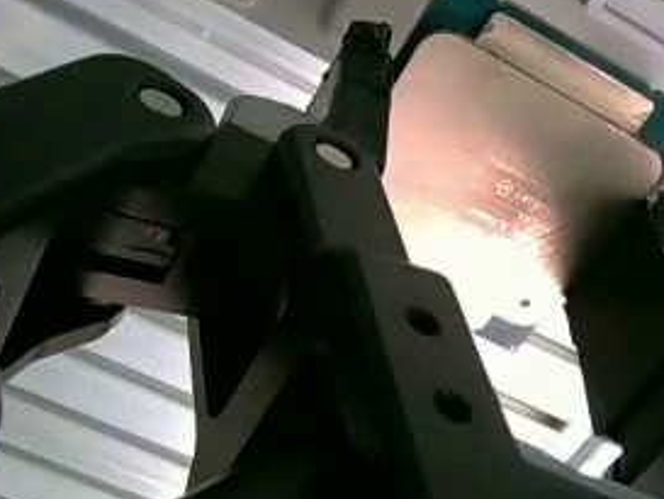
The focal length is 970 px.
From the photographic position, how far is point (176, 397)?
49.1 cm

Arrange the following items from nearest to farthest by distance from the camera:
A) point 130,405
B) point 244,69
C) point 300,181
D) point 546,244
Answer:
point 300,181 → point 546,244 → point 244,69 → point 130,405

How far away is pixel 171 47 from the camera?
38.9cm

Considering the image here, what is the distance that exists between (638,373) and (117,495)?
448 mm

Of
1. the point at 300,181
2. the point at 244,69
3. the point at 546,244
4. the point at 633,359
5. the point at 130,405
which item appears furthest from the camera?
the point at 130,405

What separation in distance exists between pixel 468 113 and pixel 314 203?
0.05 meters

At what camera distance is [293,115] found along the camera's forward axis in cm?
12.4

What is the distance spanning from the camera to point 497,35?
0.14 metres

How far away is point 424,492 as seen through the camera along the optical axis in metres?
0.07

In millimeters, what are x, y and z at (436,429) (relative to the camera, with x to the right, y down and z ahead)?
(8, 14, 74)

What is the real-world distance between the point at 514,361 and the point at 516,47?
0.34m

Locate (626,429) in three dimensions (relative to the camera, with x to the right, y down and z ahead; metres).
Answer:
(0.040, 0.025, 0.129)

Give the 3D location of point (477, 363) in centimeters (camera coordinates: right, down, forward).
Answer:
(1.3, 1.0, 8.3)

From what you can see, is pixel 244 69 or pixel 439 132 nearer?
pixel 439 132

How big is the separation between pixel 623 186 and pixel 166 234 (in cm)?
7.4

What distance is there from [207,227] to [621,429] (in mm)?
63

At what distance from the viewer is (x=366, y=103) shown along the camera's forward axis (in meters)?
0.13

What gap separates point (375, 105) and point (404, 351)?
0.06m

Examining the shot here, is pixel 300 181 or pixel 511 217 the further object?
pixel 511 217

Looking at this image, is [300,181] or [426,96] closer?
[300,181]

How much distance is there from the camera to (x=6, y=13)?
388 millimetres

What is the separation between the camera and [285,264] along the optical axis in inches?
3.90

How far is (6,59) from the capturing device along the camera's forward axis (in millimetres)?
399
